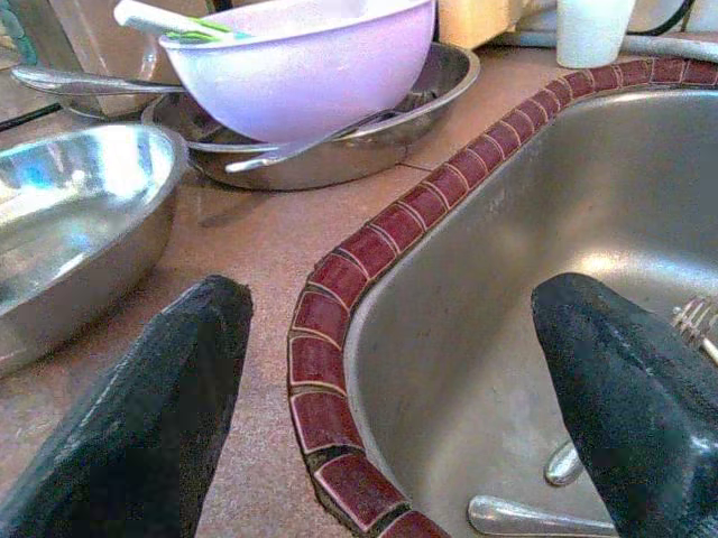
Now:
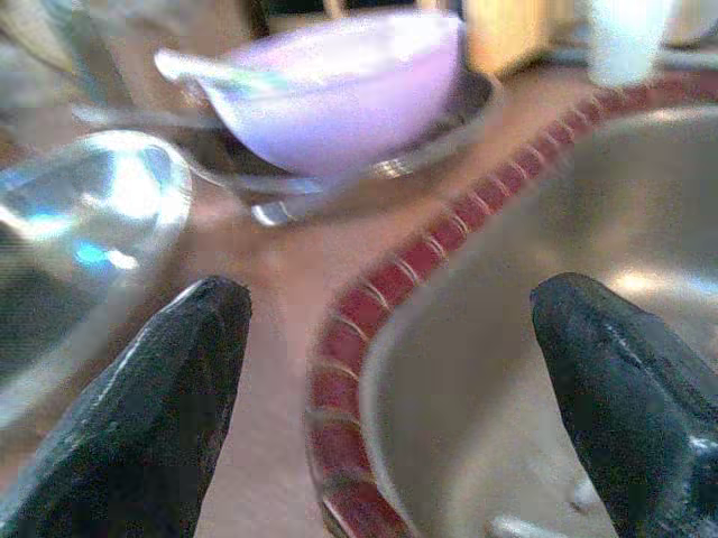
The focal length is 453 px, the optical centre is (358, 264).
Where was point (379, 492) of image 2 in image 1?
[371, 463]
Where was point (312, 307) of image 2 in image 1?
[288, 277]
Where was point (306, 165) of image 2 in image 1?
[278, 132]
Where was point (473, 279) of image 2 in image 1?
[452, 253]
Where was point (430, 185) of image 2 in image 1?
[406, 157]
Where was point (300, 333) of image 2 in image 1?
[276, 303]
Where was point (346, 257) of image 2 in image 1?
[322, 227]
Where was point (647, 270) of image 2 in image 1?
[611, 252]
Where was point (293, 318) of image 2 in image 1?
[268, 289]
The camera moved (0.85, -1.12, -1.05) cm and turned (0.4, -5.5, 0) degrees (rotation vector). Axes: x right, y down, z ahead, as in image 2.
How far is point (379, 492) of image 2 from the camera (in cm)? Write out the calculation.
Same point in image 1: (371, 463)
Lens distortion: small
Without the rotation = (371, 463) rotated by (-0.4, 5.5, 0) degrees = (415, 468)
Shift in x = 415 − 379 = 36 px
Pixels from centre = 415 − 358 = 57 px
Depth = (focal length × move right − pixels from centre × move ahead) / shift = (453 × 0.85 − 57 × (-1.05)) / 36 = (385.05 − (-59.85)) / 36 = 444.9 / 36 = 12.4 cm
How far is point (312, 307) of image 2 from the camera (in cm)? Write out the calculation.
Same point in image 1: (288, 277)
Lens distortion: small
Without the rotation = (288, 277) rotated by (-0.4, 5.5, 0) degrees = (332, 280)
Shift in y = 280 − 307 = -27 px
Pixels from centre = 280 − 264 = 16 px
Depth = (focal length × move down − pixels from centre × move ahead) / shift = (453 × (-1.12) − 16 × (-1.05)) / (-27) = (-507.36 − (-16.8)) / (-27) = -490.56 / (-27) = 18.2 cm
